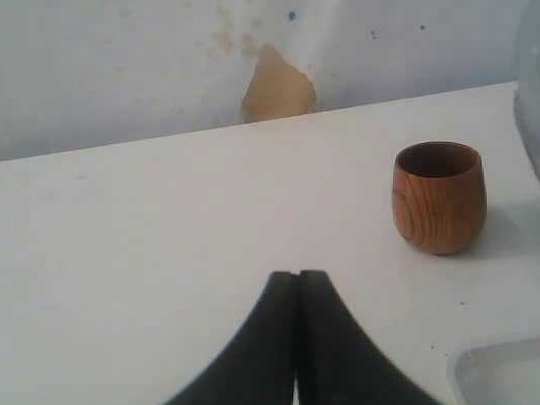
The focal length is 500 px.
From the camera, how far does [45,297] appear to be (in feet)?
1.495

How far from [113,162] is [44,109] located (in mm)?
160

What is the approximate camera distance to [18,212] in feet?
1.974

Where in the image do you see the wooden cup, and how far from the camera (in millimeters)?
[439, 199], 374 millimeters

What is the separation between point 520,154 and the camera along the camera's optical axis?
20.94 inches

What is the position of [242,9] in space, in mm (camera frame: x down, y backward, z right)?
(-266, -679, -38)

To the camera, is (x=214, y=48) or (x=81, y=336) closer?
(x=81, y=336)

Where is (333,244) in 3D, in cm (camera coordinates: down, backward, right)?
(3.7, -45.1, 5.7)

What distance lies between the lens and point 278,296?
10.2cm

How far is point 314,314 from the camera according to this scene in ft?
0.311

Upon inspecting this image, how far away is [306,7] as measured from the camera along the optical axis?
2.229ft

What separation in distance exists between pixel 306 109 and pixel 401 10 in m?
0.195

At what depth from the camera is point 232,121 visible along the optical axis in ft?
2.509

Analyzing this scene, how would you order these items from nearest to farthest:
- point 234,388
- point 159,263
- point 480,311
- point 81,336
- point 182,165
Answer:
point 234,388 → point 480,311 → point 81,336 → point 159,263 → point 182,165

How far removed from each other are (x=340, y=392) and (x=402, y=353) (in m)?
0.290

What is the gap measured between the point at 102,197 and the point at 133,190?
0.035 m

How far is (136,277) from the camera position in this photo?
1.500 ft

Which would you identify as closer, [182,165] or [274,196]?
[274,196]
